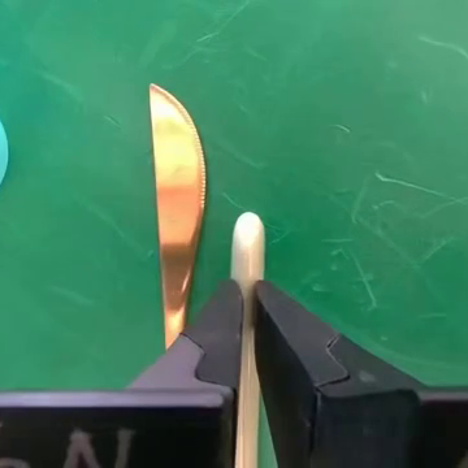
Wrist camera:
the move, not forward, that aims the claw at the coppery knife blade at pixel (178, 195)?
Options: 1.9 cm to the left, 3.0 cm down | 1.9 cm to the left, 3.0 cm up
1.9 cm to the left, 3.0 cm up
